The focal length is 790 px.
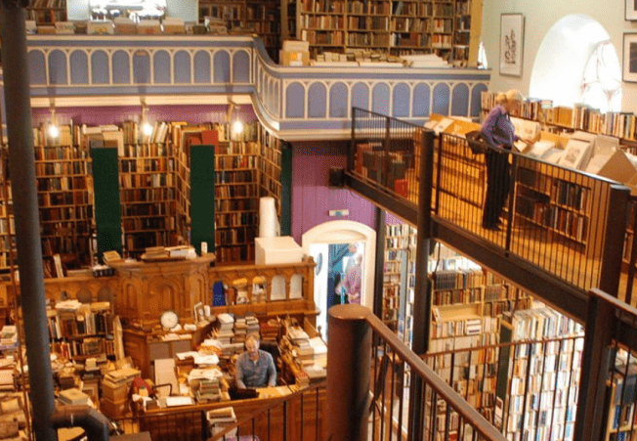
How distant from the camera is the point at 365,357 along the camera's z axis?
9.62 ft

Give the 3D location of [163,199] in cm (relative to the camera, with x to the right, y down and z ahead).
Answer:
(-262, -34, 1340)

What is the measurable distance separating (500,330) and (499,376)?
2.14 ft

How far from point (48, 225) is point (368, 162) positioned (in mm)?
5446

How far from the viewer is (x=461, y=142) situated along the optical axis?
29.5 ft

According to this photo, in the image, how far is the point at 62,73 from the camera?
38.8 feet

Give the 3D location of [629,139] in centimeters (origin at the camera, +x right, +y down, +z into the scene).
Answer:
(386, -100, 970)

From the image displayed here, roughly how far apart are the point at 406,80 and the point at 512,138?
4.03 meters

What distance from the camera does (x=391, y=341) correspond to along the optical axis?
266 cm

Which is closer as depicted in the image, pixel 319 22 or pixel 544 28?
pixel 544 28

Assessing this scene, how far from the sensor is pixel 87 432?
6.98 metres

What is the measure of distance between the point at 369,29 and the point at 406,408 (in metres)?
7.37

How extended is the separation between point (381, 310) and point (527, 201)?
4975mm

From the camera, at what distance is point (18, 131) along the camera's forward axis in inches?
261

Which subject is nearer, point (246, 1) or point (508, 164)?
point (508, 164)

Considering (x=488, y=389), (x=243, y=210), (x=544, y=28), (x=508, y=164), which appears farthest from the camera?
(x=243, y=210)

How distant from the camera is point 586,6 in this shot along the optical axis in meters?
10.7

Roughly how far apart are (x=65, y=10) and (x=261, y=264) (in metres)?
6.66

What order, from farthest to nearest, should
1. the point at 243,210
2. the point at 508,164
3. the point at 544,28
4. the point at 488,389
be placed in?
1. the point at 243,210
2. the point at 544,28
3. the point at 488,389
4. the point at 508,164

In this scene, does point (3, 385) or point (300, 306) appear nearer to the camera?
point (3, 385)

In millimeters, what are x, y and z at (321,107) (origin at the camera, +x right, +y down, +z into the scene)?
(53, -1629, 11405)

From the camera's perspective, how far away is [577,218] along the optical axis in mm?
6993

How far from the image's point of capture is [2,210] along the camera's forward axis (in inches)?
469
